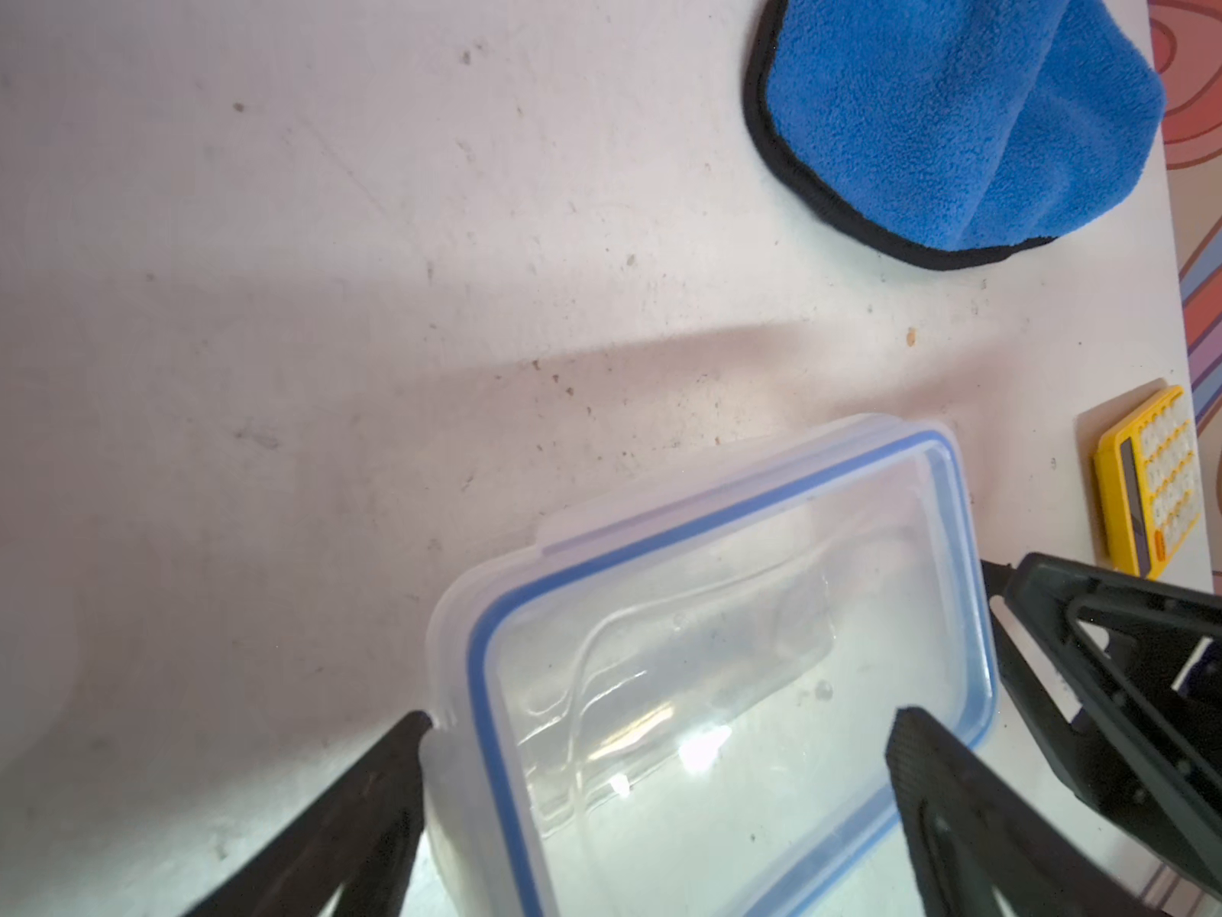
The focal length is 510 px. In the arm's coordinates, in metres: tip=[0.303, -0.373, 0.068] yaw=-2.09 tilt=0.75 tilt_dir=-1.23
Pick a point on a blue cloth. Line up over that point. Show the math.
Blue cloth: at (973, 116)
Going straight down, the gripper lands at: (563, 664)
Gap right in the picture: about 0.138 m
Gap up in the picture: about 0.171 m
Picture right, in the arm's axes = (cos(yaw), sin(yaw)) = (cos(-2.09), sin(-2.09)) = (-0.496, -0.868)
Picture up, in the arm's axes = (-sin(yaw), cos(yaw)) = (0.868, -0.496)
Move = gap right * picture right + gap up * picture up = 0.138 * (-0.496, -0.868) + 0.171 * (0.868, -0.496) = (0.080, -0.205) m
New position = tip + move = (0.303, -0.373) + (0.080, -0.205) = (0.383, -0.578) m
Distance to move = sqrt(0.080^2 + (-0.205)^2) = 0.220 m
Already lined up (within 0.02 m)? 0.220 >= 0.02, so no
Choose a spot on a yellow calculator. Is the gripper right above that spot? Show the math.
Yellow calculator: at (1146, 463)
Going straight down, the gripper lands at: (563, 664)
Gap right in the picture: about 0.332 m
Gap up in the picture: about 0.058 m
Picture right, in the arm's axes = (cos(yaw), sin(yaw)) = (cos(-2.09), sin(-2.09)) = (-0.496, -0.868)
Picture up, in the arm's axes = (-sin(yaw), cos(yaw)) = (0.868, -0.496)
Move = gap right * picture right + gap up * picture up = 0.332 * (-0.496, -0.868) + 0.058 * (0.868, -0.496) = (-0.114, -0.317) m
New position = tip + move = (0.303, -0.373) + (-0.114, -0.317) = (0.189, -0.690) m
Distance to move = sqrt((-0.114)^2 + (-0.317)^2) = 0.337 m
Lined up (within 0.02 m)? 0.337 >= 0.02, so no
